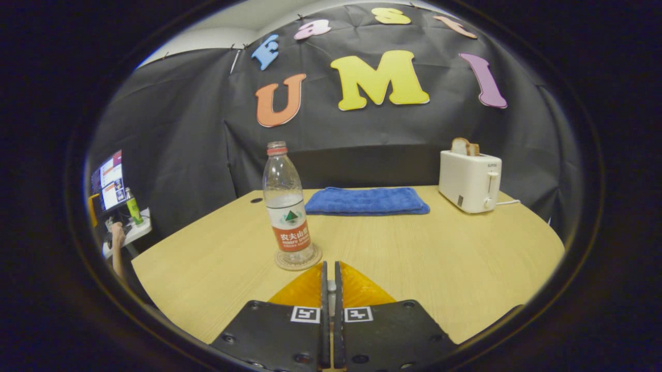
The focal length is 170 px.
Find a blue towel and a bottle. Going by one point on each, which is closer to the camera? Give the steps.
Blue towel: at (336, 202), depth ≈ 50.5 cm
Bottle: at (281, 182), depth ≈ 23.6 cm
Depths: 23.6 < 50.5
Closer: bottle
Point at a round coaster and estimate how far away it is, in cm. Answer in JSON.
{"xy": [290, 266], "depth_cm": 25.8}
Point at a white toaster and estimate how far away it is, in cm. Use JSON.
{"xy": [469, 173], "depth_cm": 31.0}
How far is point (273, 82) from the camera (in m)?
0.713
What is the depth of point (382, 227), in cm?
36.6
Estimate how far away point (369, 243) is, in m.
0.310
